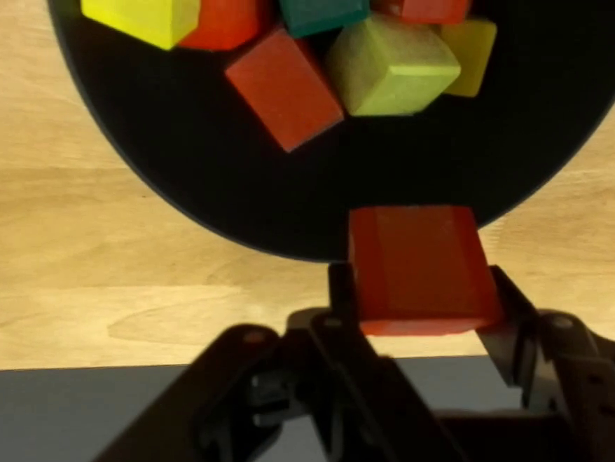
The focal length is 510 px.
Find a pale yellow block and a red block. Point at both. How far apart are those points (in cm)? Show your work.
Pale yellow block: pixel (394, 69), depth ≈ 16.7 cm
Red block: pixel (286, 92), depth ≈ 18.0 cm
Gap in the image plane ≈ 3.6 cm
Depth gap = 18.0 - 16.7 = 1.3 cm
Distance = √(gap in the image plane² + depth gap²) = √(3.6² + 1.3²) = 3.8 cm
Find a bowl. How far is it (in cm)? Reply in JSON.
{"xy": [174, 153], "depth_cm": 17.4}
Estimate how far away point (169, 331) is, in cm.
31.5
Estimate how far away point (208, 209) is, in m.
0.176
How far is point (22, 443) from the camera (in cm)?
38.1
